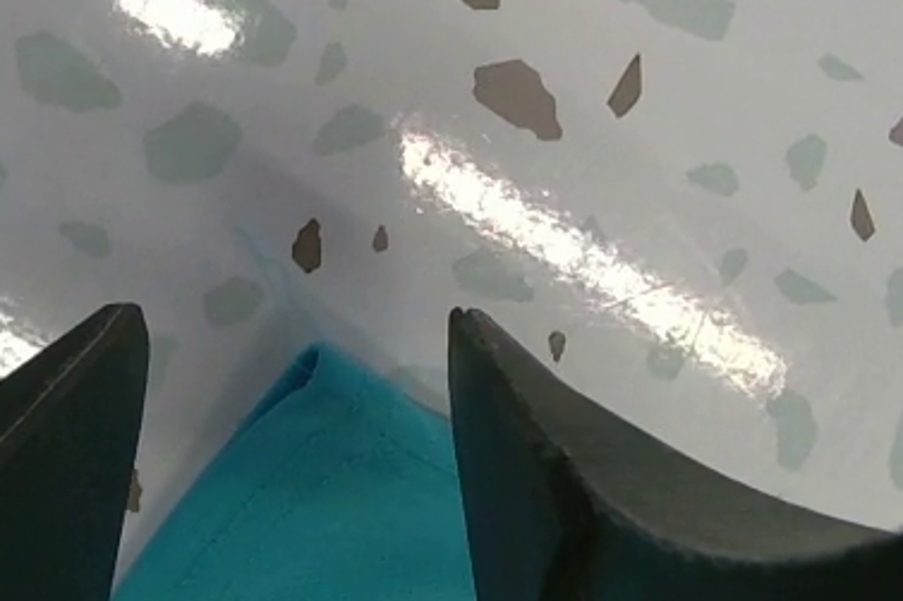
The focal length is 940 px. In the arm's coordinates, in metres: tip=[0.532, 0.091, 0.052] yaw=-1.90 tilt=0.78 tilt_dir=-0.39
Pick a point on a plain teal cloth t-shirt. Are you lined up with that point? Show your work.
Plain teal cloth t-shirt: pixel (300, 599)
Going straight down, the gripper lands at: (291, 283)
Gap right in the image ≈ 0.002 m
Gap up in the image ≈ -0.065 m
Image right, in the arm's axes = (cos(yaw), sin(yaw)) = (cos(-1.90), sin(-1.90)) = (-0.323, -0.946)
Image up, in the arm's axes = (-sin(yaw), cos(yaw)) = (0.946, -0.323)
Move = gap right × image right + gap up × image up = 0.002 × (-0.323, -0.946) + (-0.065) × (0.946, -0.323) = (-0.062, 0.019) m
Target = tip + move = (0.532, 0.091) + (-0.062, 0.019) = (0.470, 0.110) m
Length of the move = √((-0.062)² + 0.019²) = 0.065 m
Lined up (within 0.02 m)? 0.065 ≥ 0.02, so no
